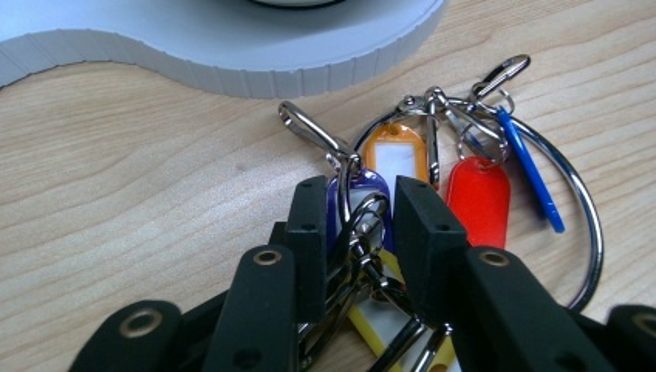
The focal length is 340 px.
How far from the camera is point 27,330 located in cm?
9.9

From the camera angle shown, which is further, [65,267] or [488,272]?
[65,267]

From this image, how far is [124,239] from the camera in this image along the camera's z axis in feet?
0.360

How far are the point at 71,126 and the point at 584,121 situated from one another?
198 mm

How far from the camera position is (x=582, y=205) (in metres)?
0.118

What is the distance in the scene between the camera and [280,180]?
119 millimetres

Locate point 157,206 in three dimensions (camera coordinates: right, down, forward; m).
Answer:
(-0.058, 0.007, 0.114)

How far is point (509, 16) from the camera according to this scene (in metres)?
0.152

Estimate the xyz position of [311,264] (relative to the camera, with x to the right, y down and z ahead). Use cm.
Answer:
(-0.4, 1.6, 7.1)

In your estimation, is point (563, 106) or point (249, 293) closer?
point (249, 293)

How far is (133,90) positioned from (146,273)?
72mm

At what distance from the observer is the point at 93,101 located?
0.420ft

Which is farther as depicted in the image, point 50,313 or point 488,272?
point 50,313

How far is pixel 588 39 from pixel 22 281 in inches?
9.29

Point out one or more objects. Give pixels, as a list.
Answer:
- large metal ring (590, 225)

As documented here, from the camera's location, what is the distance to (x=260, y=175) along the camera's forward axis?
0.391ft

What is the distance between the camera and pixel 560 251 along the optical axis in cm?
11.3

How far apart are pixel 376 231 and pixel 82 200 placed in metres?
0.100
